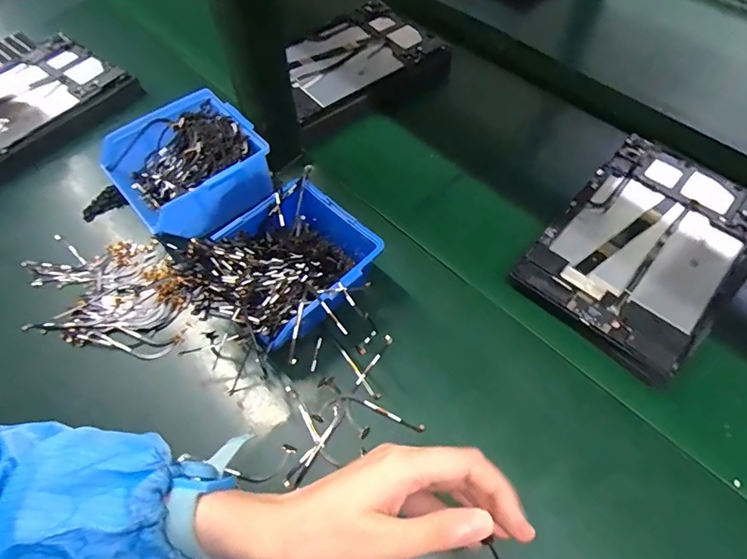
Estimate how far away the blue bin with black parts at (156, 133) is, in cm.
47.3
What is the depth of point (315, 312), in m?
0.38
